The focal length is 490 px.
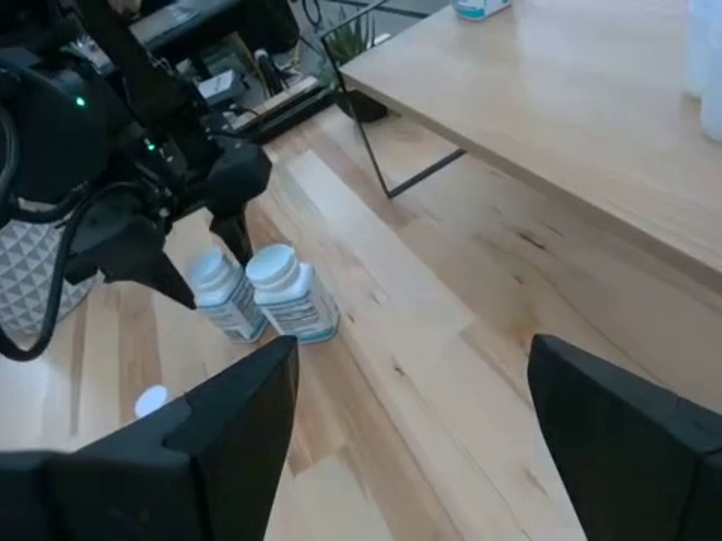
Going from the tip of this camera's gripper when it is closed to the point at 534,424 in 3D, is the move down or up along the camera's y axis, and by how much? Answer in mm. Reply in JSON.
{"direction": "down", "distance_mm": 75}

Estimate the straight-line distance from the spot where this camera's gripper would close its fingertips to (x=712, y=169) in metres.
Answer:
0.163

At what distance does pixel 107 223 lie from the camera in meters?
0.322

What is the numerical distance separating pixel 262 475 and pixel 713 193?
19.3 cm

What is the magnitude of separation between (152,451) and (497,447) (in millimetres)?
275

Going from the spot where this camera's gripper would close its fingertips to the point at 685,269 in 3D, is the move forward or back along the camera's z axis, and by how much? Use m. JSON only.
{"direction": "forward", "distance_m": 0.064}

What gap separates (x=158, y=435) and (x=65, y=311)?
2.174 feet

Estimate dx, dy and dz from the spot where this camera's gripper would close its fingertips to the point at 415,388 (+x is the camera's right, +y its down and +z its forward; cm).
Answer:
(2.7, 6.4, 24.0)

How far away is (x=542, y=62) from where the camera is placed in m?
0.307

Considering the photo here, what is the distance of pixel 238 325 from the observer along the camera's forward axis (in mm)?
436

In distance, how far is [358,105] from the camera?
67.4cm

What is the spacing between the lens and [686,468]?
59mm

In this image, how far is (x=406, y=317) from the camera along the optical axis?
40.0 centimetres

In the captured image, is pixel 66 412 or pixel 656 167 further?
pixel 66 412

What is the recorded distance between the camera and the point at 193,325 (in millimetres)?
507

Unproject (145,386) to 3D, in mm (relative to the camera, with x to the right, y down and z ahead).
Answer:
(-205, 111, 465)

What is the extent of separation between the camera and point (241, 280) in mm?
428

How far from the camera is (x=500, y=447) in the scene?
295mm

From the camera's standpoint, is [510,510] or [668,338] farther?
[668,338]

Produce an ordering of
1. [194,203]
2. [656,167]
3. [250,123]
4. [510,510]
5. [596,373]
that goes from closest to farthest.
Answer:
1. [596,373]
2. [656,167]
3. [510,510]
4. [194,203]
5. [250,123]

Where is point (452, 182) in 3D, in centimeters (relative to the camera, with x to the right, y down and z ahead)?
(9.6, -9.2, 51.1)

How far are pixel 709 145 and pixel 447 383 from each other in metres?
0.212

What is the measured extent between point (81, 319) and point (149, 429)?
627mm

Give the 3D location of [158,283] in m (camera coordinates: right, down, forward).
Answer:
(-0.168, 0.011, 0.409)

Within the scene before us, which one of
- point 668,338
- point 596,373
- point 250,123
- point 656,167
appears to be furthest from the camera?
point 250,123

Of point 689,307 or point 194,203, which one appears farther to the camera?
point 194,203
